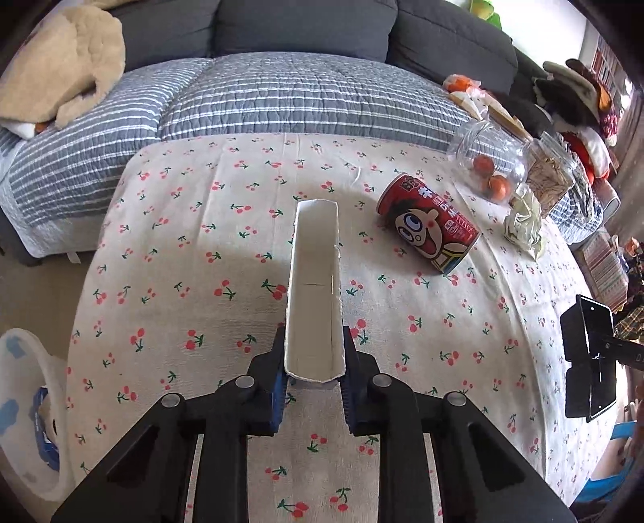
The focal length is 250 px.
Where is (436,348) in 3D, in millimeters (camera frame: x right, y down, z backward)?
(93, 59, -166)

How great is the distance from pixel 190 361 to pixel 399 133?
15.52 inches

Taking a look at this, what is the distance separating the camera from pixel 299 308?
0.096 meters

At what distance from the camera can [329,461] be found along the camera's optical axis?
4.57 inches

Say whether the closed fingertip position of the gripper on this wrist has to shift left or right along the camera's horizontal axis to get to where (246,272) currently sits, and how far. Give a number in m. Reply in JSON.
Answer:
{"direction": "left", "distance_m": 0.051}

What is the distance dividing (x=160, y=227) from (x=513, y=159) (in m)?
0.455

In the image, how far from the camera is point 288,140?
11.05 inches

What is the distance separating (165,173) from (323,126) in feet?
0.733

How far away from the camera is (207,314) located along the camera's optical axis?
15.6 centimetres

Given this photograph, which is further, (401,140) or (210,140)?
(401,140)

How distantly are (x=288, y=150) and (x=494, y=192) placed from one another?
0.296 metres

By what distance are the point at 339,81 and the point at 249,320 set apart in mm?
401

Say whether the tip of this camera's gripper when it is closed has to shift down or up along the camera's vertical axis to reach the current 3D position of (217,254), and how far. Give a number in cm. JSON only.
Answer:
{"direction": "up", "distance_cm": 4.8}

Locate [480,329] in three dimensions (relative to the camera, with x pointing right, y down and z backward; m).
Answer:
(0.147, 0.051, -0.180)

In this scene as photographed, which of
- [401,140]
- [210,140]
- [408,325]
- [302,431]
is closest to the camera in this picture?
[302,431]

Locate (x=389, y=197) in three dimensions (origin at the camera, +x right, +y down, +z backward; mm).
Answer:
(63, -63, -196)

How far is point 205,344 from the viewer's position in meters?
0.145

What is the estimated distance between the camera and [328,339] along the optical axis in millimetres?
89

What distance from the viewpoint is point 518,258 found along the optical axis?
0.785ft

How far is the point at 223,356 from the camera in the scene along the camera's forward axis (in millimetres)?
143

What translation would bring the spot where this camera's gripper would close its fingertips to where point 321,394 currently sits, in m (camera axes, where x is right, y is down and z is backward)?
(0.004, 0.042, -0.009)

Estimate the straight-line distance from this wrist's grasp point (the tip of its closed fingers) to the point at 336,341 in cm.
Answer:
4.5

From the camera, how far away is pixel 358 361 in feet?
0.281

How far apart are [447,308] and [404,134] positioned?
0.286 meters

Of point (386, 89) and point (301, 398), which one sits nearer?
point (301, 398)

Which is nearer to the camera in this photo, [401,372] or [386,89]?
[401,372]

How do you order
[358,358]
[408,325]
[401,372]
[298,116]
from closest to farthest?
[358,358] → [401,372] → [408,325] → [298,116]
